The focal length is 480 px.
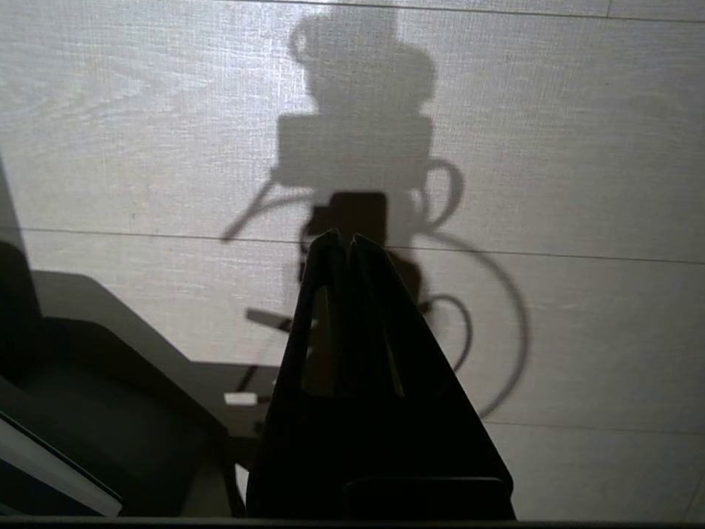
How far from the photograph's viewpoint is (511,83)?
396 millimetres

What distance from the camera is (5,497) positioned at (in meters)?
0.238

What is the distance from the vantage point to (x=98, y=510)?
0.924 ft

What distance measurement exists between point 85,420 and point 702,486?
0.671 metres

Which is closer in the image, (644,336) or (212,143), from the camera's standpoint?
(212,143)

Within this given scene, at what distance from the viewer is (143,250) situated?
42.8cm

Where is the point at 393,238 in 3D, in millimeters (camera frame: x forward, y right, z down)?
(440, 34, -23)

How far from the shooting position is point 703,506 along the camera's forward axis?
1.966 feet

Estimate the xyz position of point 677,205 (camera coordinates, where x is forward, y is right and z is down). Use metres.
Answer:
(0.448, 0.285, -0.052)

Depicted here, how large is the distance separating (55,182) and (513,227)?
0.411m

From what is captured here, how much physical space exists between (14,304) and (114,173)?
0.564ft

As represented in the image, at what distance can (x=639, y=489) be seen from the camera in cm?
58.4

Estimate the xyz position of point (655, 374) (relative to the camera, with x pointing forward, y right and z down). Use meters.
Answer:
(0.520, 0.309, 0.113)

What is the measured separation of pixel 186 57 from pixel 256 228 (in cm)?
15.1

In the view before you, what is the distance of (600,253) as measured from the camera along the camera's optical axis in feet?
1.513

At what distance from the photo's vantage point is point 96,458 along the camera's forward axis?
30.5cm

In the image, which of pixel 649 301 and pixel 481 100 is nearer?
pixel 481 100

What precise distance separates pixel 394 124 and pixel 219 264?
0.200 metres

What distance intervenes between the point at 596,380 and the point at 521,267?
16.0 centimetres

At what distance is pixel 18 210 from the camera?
0.405 metres
